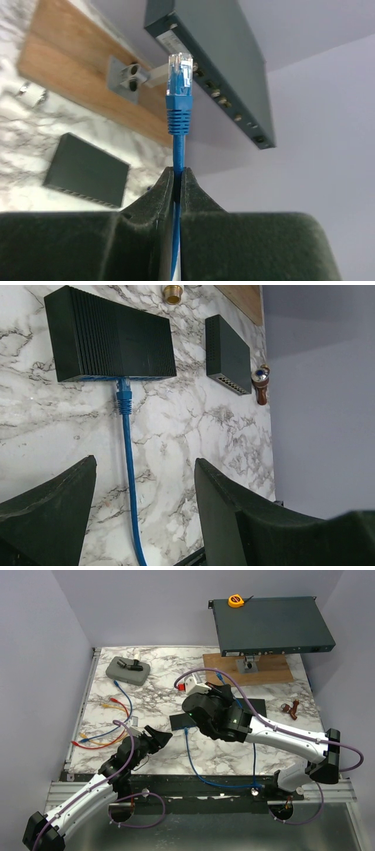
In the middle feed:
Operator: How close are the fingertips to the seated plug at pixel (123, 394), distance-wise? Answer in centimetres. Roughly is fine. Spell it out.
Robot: twelve centimetres
